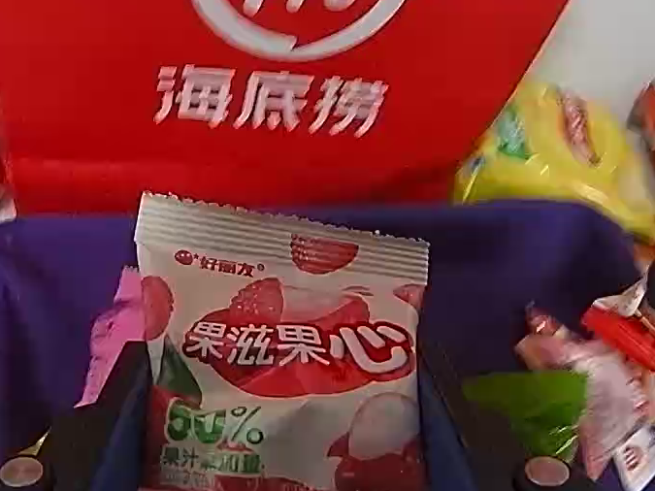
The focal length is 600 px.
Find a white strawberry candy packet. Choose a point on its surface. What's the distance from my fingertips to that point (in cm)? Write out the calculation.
Where the fingertips would meet: at (280, 360), depth ≈ 13.1 cm
White strawberry candy packet: at (283, 386), depth ≈ 10.2 cm
Forward = object depth - fingertip depth = 10.2 - 13.1 = -2.9 cm
Right of the fingertips ≈ 0.1 cm
Down from the fingertips ≈ -0.3 cm
Total distance = sqrt(forward^2 + right^2 + down^2) = sqrt((-2.9)^2 + 0.1^2 + (-0.3)^2) = 2.9 cm
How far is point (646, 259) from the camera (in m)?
0.376
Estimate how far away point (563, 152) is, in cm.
35.6
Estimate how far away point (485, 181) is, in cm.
32.8
